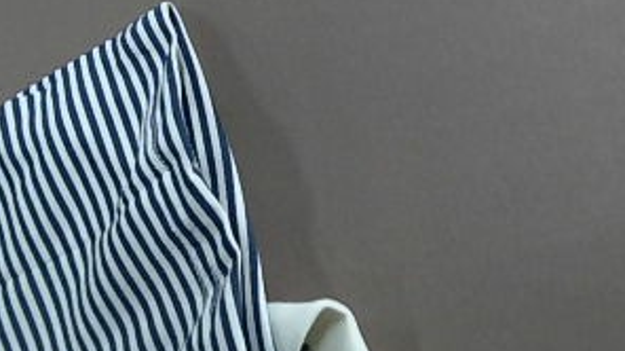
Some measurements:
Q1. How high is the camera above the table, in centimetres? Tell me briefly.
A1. The lens's height over the table is 31.8 centimetres.

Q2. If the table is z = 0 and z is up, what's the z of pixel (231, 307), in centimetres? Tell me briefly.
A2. Pixel (231, 307) is 1.8 centimetres above the table.

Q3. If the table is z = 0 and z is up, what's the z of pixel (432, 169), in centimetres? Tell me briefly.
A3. Measured up from the table, pixel (432, 169) is at 0.0 centimetres.

